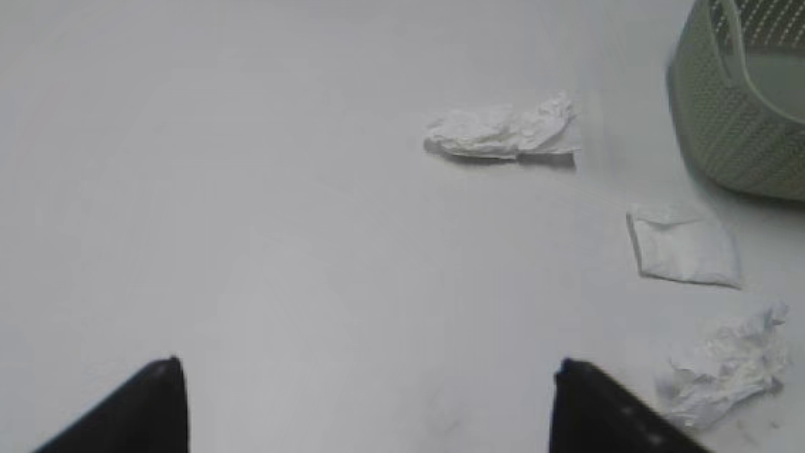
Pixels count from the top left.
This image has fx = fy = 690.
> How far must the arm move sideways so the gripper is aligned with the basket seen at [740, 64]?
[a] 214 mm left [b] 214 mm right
[b]
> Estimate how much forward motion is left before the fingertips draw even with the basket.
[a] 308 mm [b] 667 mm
[a]
